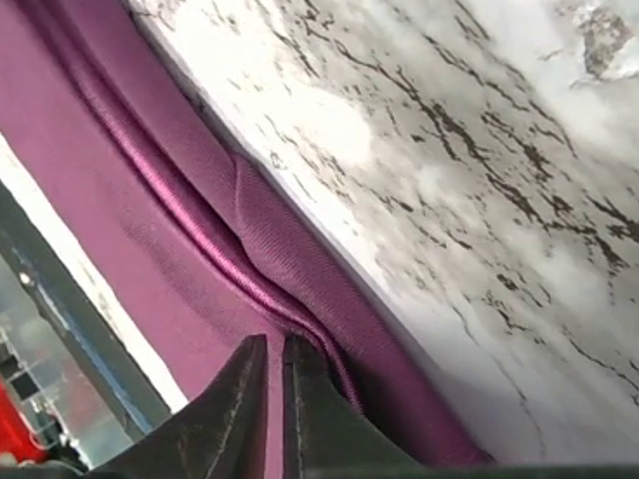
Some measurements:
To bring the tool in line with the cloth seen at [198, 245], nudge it left.
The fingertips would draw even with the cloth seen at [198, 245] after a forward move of 1.9 centimetres.
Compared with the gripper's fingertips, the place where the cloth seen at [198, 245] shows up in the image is higher.
